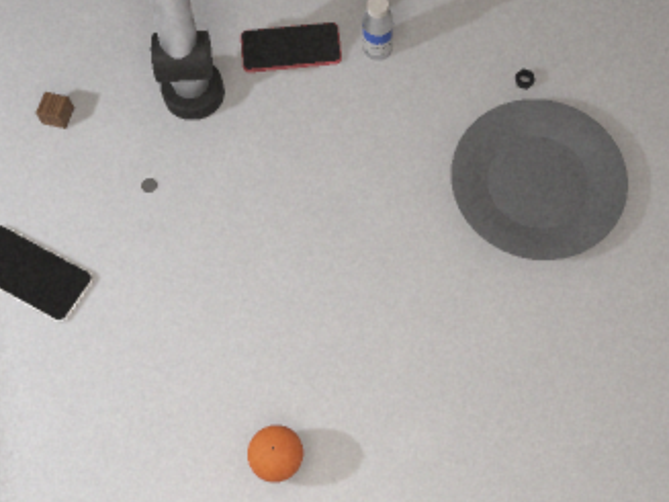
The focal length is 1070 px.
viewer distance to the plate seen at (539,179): 1.49 m
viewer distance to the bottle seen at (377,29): 1.50 m
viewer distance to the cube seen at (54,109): 1.53 m
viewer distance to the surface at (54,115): 1.52 m
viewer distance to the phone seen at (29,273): 1.47 m
